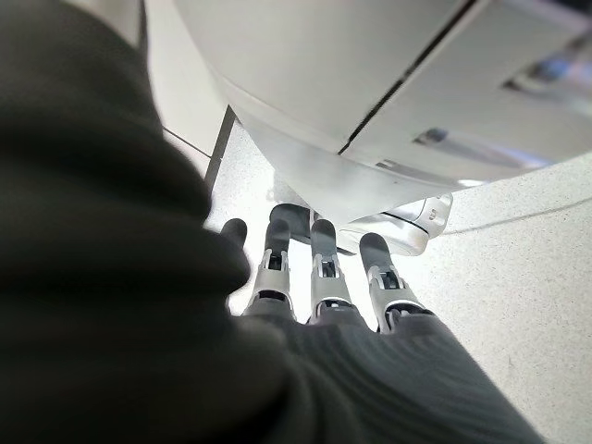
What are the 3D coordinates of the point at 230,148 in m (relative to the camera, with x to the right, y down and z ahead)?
(-0.077, -0.145, 0.504)

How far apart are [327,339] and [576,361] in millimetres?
666

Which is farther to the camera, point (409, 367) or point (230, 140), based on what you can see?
point (230, 140)

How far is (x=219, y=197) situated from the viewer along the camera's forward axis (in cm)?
50.1

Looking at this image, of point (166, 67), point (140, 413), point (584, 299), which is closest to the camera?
point (140, 413)

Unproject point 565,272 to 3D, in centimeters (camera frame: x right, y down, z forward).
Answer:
(50.3, 7.8, 45.8)

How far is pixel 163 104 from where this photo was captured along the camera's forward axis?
1.069ft

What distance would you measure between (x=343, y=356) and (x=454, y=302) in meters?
0.53

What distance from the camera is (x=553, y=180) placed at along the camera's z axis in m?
0.46

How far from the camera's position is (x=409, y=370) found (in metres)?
0.06

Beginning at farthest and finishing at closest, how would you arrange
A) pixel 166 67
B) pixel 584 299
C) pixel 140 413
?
pixel 584 299 > pixel 166 67 > pixel 140 413

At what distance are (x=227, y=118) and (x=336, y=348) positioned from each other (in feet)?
1.59

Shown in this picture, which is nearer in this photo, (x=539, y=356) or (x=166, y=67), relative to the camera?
(x=166, y=67)

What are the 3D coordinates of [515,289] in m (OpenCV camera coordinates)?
(0.422, 0.110, 0.470)

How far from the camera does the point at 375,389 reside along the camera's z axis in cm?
5.8

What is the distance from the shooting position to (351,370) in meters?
0.06

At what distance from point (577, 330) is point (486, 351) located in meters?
0.16

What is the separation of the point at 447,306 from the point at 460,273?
0.06 meters

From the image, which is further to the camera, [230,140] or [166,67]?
[230,140]

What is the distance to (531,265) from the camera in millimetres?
467

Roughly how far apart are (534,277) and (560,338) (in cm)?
11.2

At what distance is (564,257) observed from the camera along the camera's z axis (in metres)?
0.46

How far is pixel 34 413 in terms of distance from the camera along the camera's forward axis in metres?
0.04
